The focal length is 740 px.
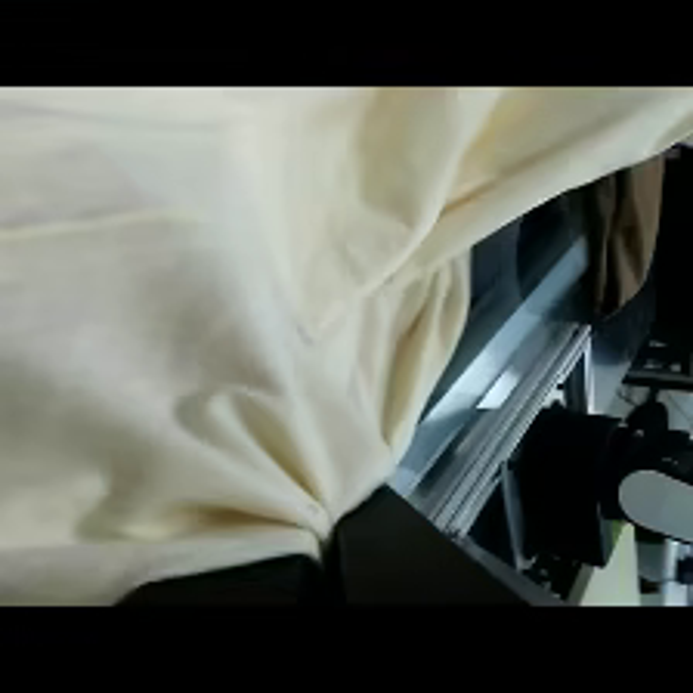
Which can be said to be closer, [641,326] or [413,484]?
[413,484]

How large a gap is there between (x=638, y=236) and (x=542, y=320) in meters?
0.193

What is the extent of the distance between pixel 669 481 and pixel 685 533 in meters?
0.049

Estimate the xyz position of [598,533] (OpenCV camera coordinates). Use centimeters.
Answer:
(24.1, 15.4, 65.0)

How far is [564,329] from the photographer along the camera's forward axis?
780mm

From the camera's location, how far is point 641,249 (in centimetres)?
83.8

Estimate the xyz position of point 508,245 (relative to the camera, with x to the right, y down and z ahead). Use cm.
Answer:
(16.4, -9.9, 65.4)

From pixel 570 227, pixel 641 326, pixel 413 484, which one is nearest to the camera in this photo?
pixel 413 484

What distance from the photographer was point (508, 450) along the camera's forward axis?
650mm

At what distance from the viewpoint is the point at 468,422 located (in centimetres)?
62.0

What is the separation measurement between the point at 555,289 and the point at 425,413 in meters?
0.263

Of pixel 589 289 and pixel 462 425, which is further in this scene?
pixel 589 289

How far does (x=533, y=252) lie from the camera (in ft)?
2.282

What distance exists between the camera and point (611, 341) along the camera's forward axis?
0.923m

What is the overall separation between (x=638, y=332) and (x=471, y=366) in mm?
543

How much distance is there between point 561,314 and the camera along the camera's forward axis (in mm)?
767

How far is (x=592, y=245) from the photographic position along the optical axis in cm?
80.1

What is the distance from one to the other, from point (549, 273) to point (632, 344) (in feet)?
1.210

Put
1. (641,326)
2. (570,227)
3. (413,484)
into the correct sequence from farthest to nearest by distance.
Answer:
(641,326) → (570,227) → (413,484)

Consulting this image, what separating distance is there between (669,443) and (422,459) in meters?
0.243

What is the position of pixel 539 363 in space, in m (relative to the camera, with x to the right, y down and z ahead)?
(0.212, 0.006, 0.726)

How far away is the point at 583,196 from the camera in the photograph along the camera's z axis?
2.499 feet
